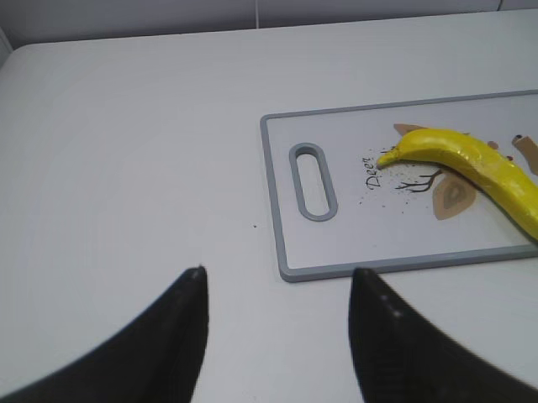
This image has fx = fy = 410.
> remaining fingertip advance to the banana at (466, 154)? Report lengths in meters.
0.303 m
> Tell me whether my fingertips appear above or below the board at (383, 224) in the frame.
below
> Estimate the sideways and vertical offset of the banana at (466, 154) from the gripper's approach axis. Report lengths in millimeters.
right by 192 mm; down by 41 mm
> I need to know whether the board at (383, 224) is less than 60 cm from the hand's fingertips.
yep
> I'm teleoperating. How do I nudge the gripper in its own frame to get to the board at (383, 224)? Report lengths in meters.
right by 0.106 m; down by 0.100 m; forward by 0.264 m
